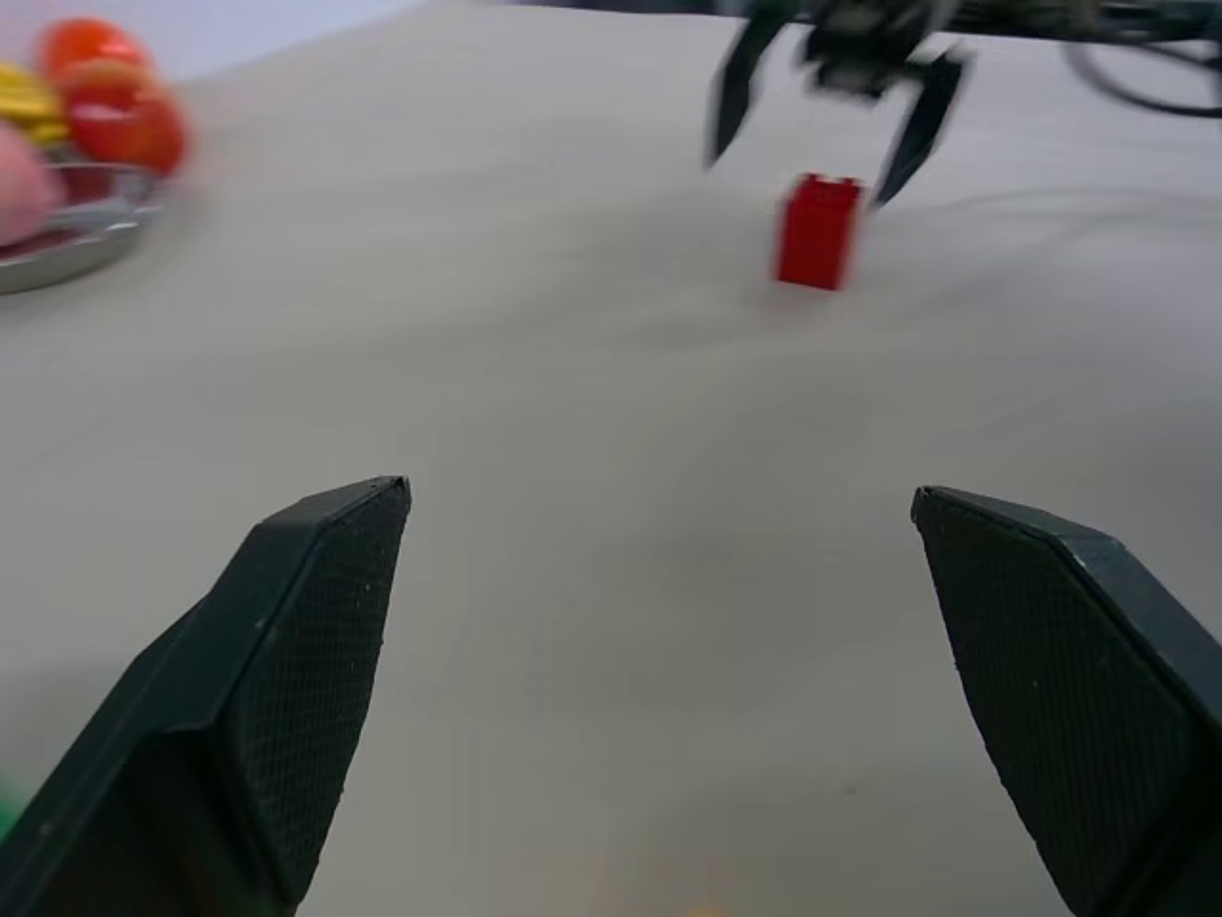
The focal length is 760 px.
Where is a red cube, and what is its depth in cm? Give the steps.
Pixel: (820, 232)
Endpoints: (805, 285), (826, 176)
Apparent span = √((826 - 805)² + (285 - 176)²) = 111 px
True span ≈ 4.8 cm
Distance from the camera = focal length · true span / apparent span = 760 · 4.8 / 111 = 32.9 cm
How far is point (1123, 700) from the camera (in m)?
0.063
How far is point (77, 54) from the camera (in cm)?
44.4
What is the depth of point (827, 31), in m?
0.316
